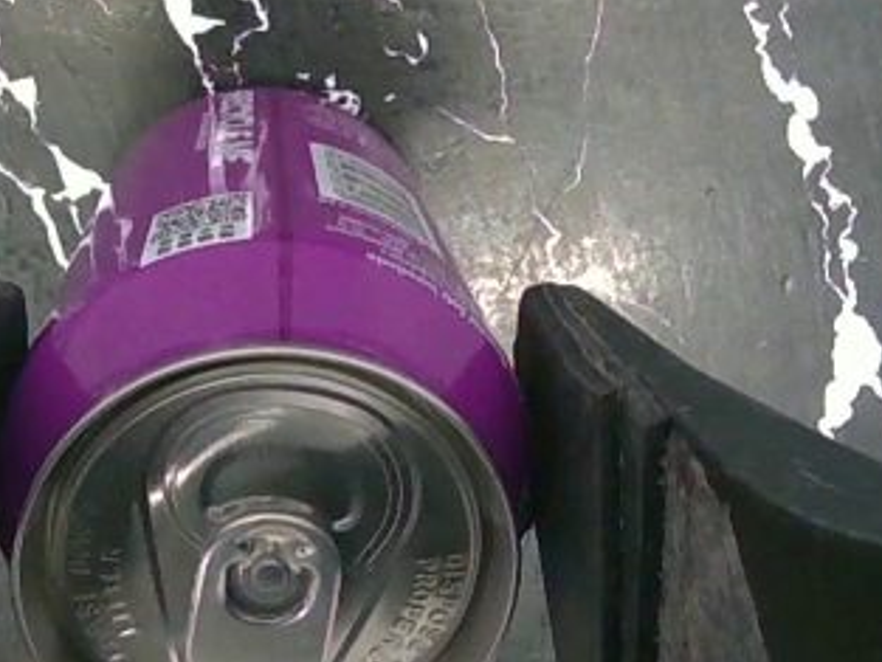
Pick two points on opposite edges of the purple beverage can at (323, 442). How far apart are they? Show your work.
Real size ≈ 5.7 cm
Endpoints: (9, 416), (526, 459)
Apparent size = √((526 - 9)² + (459 - 416)²) = 519 px
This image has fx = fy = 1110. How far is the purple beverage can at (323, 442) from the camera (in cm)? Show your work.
Distance = focal length × real size / apparent size = 1110 × 5.7 / 519 = 12.2 cm
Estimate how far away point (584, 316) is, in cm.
12.6
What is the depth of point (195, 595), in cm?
11.6
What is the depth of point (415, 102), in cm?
22.3
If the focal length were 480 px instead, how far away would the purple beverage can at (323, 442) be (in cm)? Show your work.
Distance = focal length × real size / apparent size = 480 × 5.7 / 519 = 5.3 cm
